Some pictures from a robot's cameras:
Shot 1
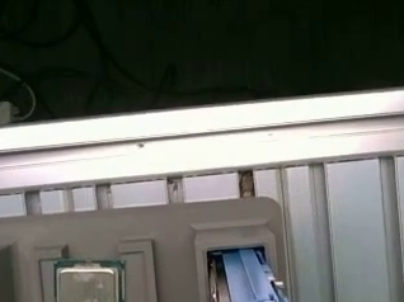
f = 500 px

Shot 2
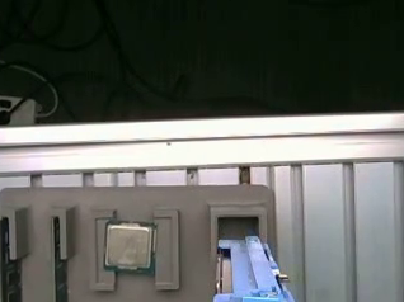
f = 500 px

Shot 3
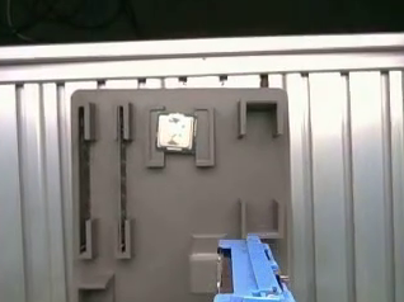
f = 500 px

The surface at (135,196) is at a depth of 0.486 m.
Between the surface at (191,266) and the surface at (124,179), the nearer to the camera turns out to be the surface at (191,266).
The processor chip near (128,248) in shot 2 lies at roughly 0.366 m from the camera.
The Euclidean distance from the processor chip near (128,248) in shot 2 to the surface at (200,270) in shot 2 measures 0.056 m.
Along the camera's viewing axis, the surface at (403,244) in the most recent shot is 0.488 m out.
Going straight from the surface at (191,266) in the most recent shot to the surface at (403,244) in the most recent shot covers 0.252 m.
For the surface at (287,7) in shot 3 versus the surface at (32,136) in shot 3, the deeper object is the surface at (287,7) in shot 3.
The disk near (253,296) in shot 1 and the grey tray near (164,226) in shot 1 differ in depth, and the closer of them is the disk.
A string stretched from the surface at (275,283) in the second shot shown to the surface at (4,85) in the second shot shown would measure 1.202 m.
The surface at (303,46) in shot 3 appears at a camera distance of 0.494 m.
